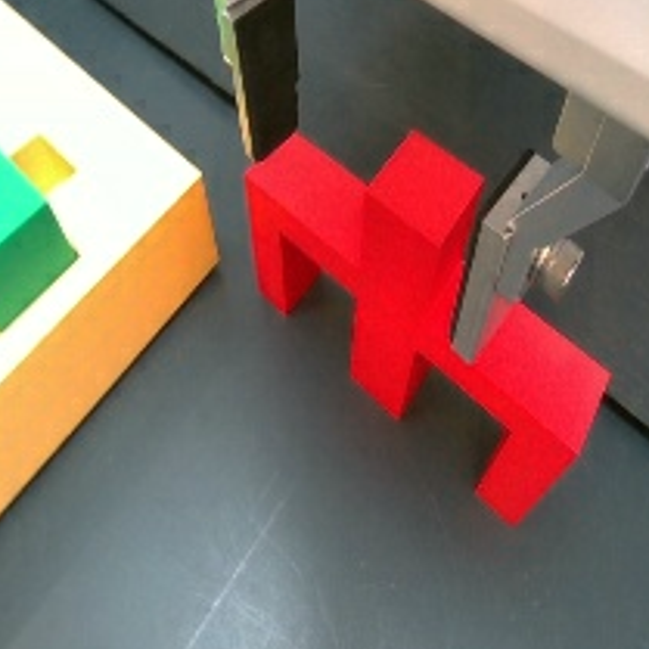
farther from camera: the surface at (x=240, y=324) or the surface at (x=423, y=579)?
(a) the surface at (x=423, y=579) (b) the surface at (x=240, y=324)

(b) the surface at (x=240, y=324)

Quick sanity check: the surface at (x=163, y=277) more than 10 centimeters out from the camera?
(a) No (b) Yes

(b) Yes

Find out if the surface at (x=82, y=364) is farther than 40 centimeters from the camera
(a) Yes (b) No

(b) No

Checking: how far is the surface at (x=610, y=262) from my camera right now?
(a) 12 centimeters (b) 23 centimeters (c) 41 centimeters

(b) 23 centimeters

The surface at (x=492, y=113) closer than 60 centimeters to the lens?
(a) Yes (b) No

(a) Yes

